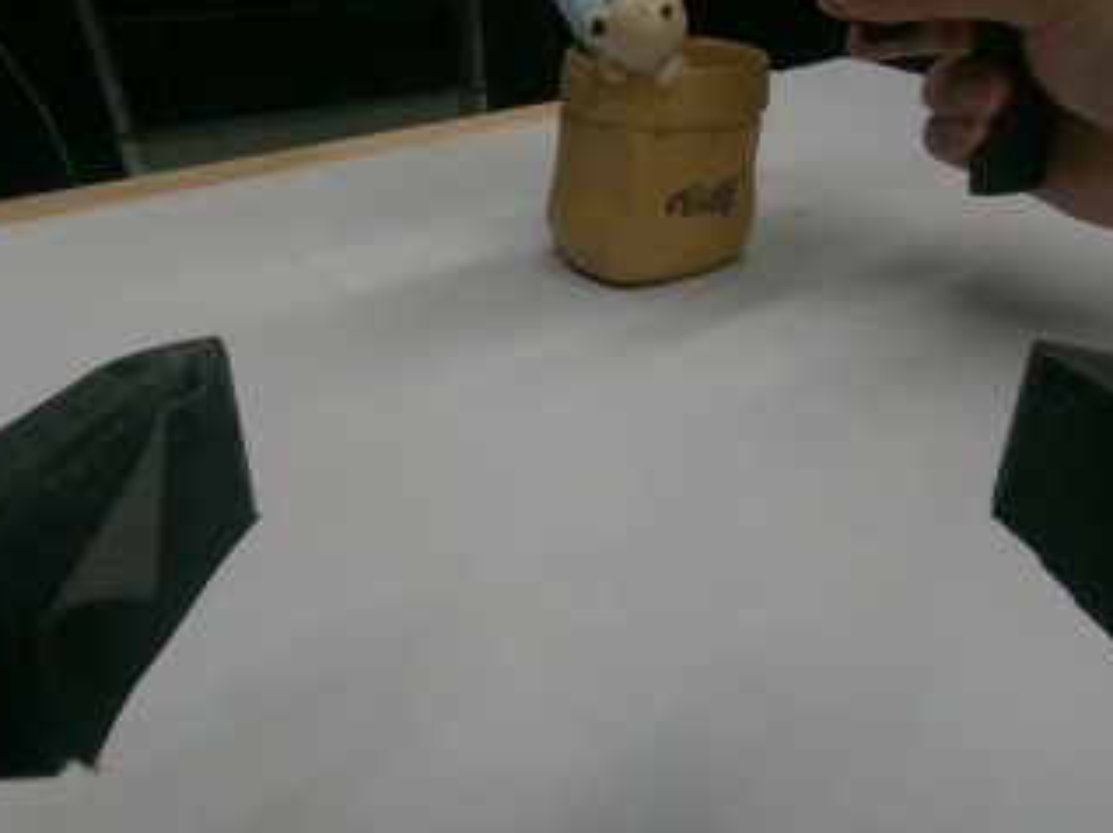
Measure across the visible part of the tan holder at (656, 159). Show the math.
Physical size ~ 7.6 cm
Opposite edges: (556, 150), (755, 172)
Apparent size = sqrt((755 - 556)**2 + (172 - 150)**2) = 200 px
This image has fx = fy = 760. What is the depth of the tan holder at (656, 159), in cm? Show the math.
Distance from the camera = focal length * physical size / apparent size = 760 * 7.6 / 200 = 28.9 cm
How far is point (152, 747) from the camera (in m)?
0.140
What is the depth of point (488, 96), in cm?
175.9
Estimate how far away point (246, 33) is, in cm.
146.6
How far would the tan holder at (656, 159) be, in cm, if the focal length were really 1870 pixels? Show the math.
Distance from the camera = focal length * physical size / apparent size = 1870 * 7.6 / 200 = 71.1 cm
